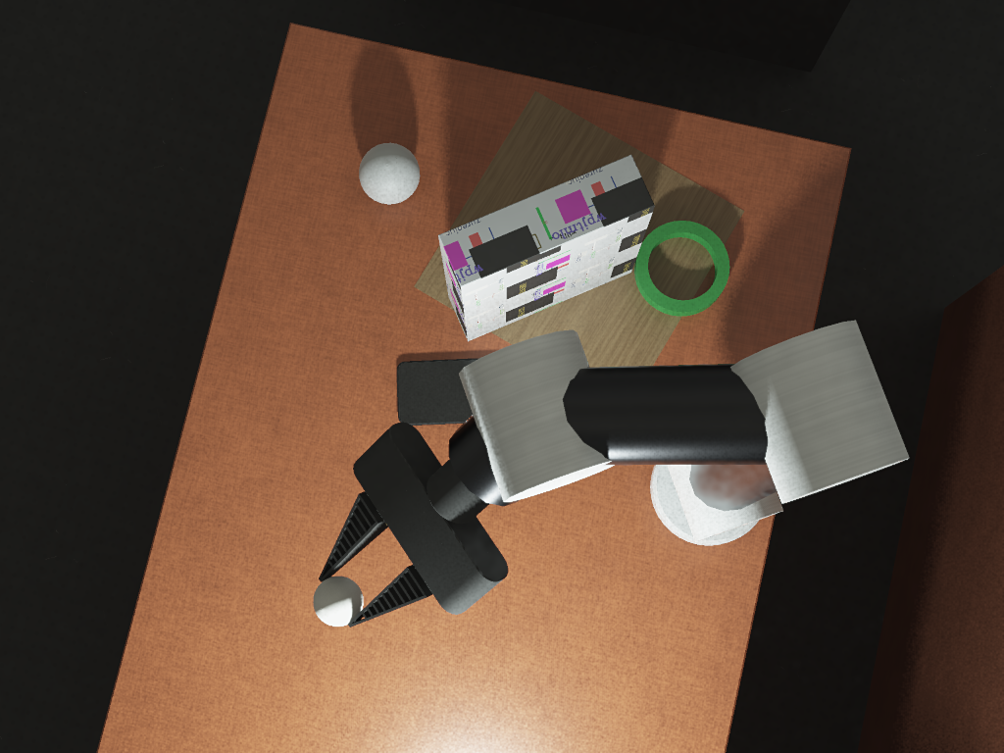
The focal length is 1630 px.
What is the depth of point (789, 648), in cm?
238.3
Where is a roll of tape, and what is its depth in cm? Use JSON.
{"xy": [690, 233], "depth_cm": 178.6}
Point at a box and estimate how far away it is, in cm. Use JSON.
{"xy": [546, 247], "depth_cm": 150.9}
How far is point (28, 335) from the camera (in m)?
2.46
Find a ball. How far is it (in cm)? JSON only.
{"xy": [389, 174], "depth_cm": 175.2}
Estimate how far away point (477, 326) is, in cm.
173.1
